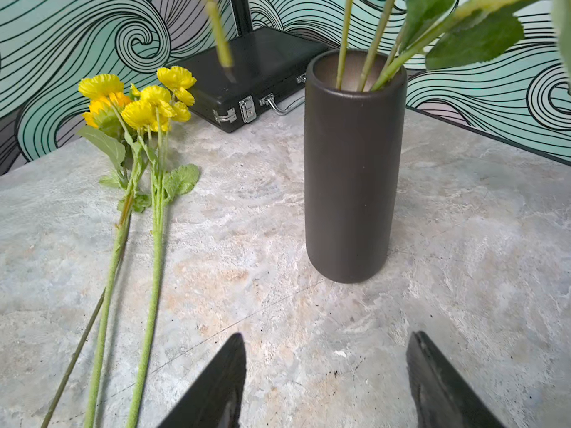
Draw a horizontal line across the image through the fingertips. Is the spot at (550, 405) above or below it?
In the image, the spot at (550, 405) is below the fingertips.

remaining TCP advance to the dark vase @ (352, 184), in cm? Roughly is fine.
In the gripper's forward direction, the gap from the tips to the dark vase @ (352, 184) measures 15cm.

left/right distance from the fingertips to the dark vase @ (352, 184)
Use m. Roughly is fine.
The left/right gap between the gripper fingers and the dark vase @ (352, 184) measures 0.02m to the right.

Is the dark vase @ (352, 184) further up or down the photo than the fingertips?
The dark vase @ (352, 184) is further up in the photo.

